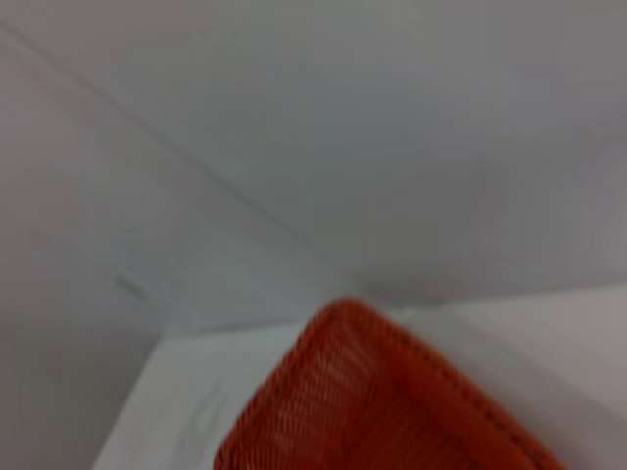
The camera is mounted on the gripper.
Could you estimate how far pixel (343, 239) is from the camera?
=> About 50.9 centimetres.
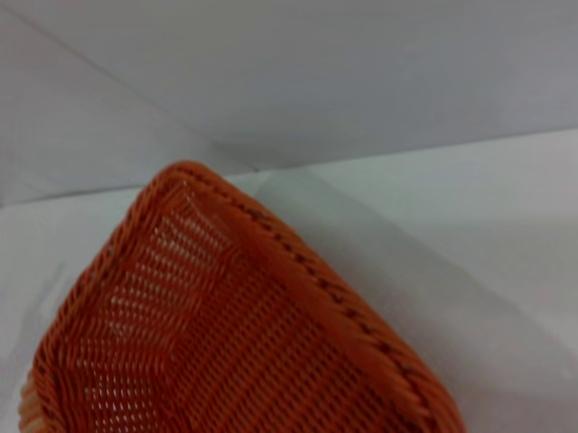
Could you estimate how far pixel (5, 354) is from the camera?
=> About 62.9 centimetres.
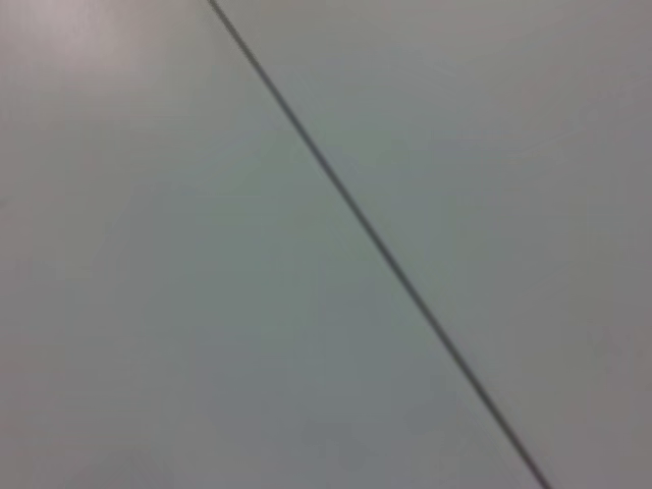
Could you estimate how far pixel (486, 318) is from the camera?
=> About 44.5 centimetres.
